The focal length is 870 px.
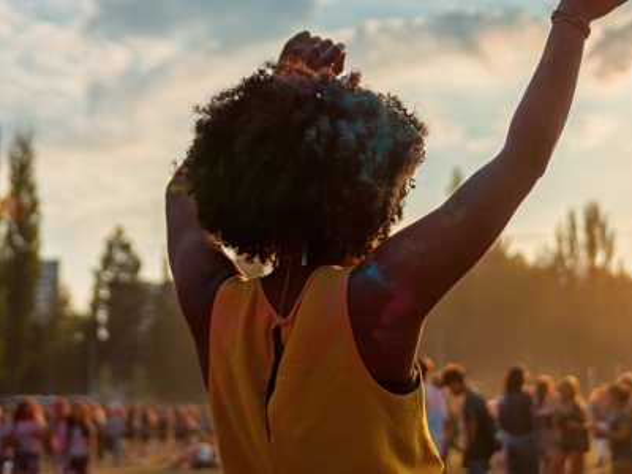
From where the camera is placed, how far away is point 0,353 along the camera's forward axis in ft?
164

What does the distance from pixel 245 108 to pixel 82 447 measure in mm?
14439

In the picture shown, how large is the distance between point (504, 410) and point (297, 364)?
934 cm

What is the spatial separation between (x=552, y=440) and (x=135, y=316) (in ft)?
212

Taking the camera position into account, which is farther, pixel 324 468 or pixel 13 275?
pixel 13 275

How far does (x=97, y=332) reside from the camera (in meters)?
72.1

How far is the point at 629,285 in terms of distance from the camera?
59.2 meters

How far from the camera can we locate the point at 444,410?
38.3 ft

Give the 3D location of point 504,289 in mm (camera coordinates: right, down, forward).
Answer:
(11882, 3337, 54153)

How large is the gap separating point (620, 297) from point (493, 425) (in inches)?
1987

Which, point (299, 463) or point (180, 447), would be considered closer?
point (299, 463)

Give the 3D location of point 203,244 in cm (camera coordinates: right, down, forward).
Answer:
(-21, 1, 164)

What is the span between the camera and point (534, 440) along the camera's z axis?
33.6 feet

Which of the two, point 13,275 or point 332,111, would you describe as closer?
point 332,111

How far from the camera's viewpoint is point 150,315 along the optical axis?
241ft

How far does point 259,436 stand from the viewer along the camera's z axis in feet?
4.53

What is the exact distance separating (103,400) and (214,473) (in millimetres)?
48320

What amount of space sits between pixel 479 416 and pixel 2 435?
7.88m

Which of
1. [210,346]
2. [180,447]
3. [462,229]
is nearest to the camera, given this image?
[462,229]

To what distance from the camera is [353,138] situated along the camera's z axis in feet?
4.51

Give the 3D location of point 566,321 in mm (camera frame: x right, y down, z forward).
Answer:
(16191, 5479, 55284)

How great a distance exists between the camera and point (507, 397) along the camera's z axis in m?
10.3

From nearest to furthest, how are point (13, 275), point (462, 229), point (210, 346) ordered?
point (462, 229)
point (210, 346)
point (13, 275)
